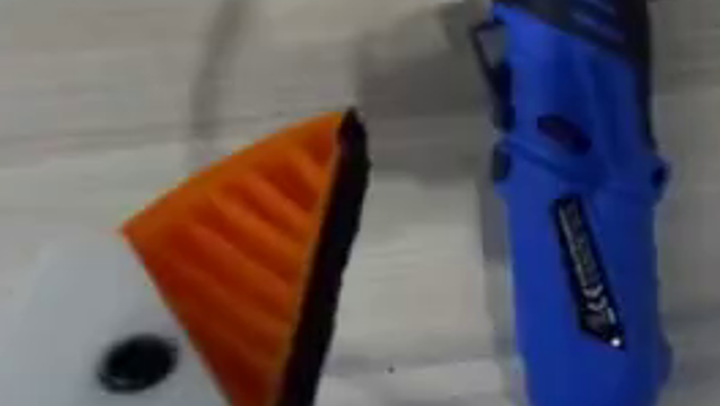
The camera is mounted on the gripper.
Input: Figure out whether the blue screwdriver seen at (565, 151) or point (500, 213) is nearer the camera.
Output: blue screwdriver seen at (565, 151)
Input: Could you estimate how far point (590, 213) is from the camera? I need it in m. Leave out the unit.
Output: 0.290
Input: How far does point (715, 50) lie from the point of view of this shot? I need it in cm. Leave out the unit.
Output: 31.3
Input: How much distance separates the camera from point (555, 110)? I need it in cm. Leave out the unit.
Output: 28.7
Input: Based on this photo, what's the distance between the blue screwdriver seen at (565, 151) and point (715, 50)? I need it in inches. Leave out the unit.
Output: 2.8
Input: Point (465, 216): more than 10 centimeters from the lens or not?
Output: Yes.
